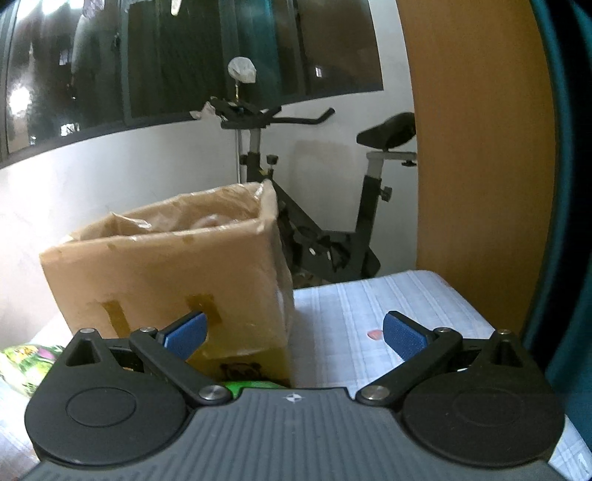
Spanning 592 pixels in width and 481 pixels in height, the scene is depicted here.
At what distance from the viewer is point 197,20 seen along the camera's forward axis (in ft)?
4.38

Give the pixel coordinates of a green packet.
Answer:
[252, 386]

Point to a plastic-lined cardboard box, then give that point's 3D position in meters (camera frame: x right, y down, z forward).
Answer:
(174,274), at (-0.113, 0.026, 0.247)

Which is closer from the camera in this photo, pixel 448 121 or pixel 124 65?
pixel 448 121

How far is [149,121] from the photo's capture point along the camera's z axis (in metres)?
1.25

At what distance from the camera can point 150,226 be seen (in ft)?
1.35

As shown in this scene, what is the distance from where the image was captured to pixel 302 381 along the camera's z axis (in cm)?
33.0

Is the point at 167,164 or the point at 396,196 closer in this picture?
the point at 396,196

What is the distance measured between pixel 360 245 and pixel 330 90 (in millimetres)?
816

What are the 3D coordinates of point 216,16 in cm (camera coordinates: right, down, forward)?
(-55.2, -165.0, 142.3)

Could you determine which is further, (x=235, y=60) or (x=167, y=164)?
(x=235, y=60)

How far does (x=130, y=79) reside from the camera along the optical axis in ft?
3.70

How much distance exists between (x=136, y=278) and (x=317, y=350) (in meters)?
0.26

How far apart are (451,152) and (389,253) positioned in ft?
2.65

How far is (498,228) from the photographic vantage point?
0.47 metres

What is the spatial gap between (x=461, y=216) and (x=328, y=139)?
2.943 ft

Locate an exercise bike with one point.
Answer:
(336, 245)

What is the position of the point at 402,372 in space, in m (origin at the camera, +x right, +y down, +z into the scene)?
(0.029, 0.033, 0.064)

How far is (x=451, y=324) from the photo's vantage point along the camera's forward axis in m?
0.38

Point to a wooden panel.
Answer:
(477, 148)

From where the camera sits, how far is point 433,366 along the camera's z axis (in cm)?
6.6
